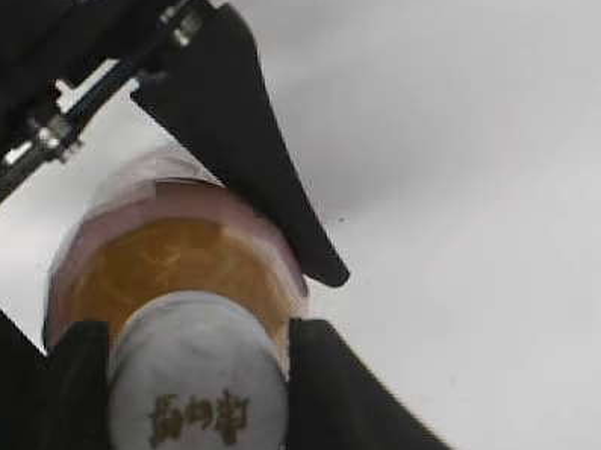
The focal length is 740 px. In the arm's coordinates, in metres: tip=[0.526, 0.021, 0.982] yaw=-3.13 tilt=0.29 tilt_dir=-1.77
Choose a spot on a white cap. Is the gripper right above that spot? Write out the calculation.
White cap: pixel (197, 414)
Where the gripper would land: (200, 376)
Gap right in the picture: about -0.001 m
Gap up in the picture: about -0.003 m
Picture right, in the arm's axes = (cos(yaw), sin(yaw)) = (cos(-3.13), sin(-3.13)) = (-1.000, -0.012)
Picture up, in the arm's axes = (-sin(yaw), cos(yaw)) = (0.012, -1.000)
Move = gap right * picture right + gap up * picture up = -0.001 * (-1.000, -0.012) + (-0.003) * (0.012, -1.000) = (0.001, 0.003) m
Goal = tip + move = (0.526, 0.021) + (0.001, 0.003) = (0.527, 0.024) m
Length of the move = sqrt(0.001^2 + 0.003^2) = 0.003 m
Lined up (within 0.02 m)? 0.003 < 0.02, so yes
